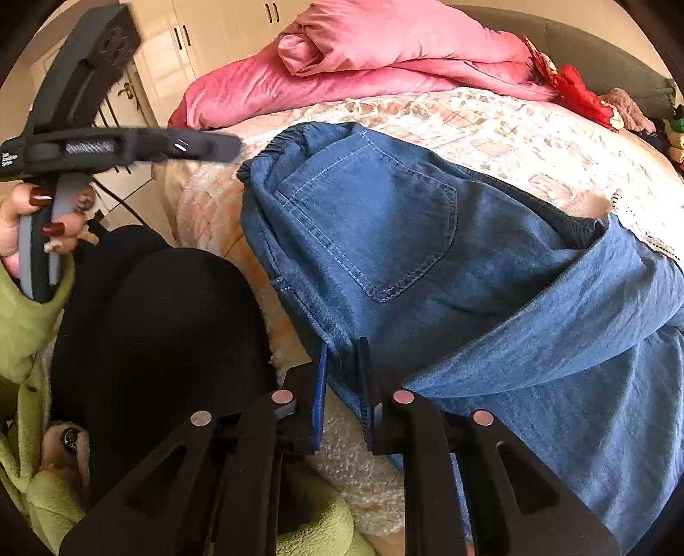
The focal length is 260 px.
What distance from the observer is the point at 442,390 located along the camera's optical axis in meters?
0.106

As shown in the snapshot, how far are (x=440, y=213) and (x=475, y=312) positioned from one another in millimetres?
74

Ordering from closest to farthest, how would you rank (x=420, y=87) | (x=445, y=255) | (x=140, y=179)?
(x=445, y=255)
(x=420, y=87)
(x=140, y=179)

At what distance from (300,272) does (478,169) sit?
20.4 cm

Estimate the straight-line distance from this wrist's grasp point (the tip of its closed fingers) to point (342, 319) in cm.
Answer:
1.8

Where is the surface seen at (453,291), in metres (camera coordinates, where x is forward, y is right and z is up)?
(0.128, 0.059, -0.006)

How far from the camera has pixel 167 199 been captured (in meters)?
0.413

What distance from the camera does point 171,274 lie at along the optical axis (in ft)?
0.563

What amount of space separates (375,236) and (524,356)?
0.113m

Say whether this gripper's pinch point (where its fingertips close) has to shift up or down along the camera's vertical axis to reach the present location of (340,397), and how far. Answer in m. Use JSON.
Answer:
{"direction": "down", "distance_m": 0.024}

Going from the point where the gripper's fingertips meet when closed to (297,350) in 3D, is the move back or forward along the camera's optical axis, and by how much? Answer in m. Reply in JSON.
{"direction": "forward", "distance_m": 0.043}

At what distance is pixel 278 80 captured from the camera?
17.73 inches

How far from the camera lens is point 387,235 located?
6.53 inches

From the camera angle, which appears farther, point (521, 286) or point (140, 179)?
point (140, 179)

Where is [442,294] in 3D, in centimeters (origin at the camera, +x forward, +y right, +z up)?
(13.1, 5.4, -0.7)

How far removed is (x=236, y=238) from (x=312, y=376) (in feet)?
0.648

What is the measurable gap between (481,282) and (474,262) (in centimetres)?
1.1

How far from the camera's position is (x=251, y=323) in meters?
0.181

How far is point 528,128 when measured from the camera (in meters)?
0.290

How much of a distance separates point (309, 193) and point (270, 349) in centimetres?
11.7

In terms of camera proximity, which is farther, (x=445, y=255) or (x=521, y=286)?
(x=445, y=255)

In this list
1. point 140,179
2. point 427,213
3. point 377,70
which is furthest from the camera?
point 140,179

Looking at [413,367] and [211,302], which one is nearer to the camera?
[413,367]

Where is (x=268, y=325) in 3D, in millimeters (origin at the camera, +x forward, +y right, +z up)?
(197, -55, -34)

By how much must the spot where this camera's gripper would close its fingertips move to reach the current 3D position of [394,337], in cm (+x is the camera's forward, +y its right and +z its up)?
(0.2, 2.7, 0.8)

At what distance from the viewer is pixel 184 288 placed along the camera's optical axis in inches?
6.57

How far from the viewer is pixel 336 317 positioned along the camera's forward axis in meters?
0.134
